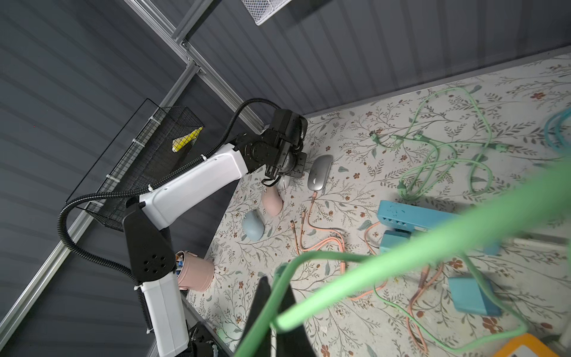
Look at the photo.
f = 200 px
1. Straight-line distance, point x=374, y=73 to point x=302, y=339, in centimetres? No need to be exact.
65cm
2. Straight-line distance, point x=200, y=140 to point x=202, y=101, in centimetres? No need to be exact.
15cm
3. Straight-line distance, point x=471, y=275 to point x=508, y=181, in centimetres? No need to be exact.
16cm
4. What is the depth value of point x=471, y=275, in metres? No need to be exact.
0.30m
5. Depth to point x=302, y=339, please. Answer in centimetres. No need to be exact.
6cm
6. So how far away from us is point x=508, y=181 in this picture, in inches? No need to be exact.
13in
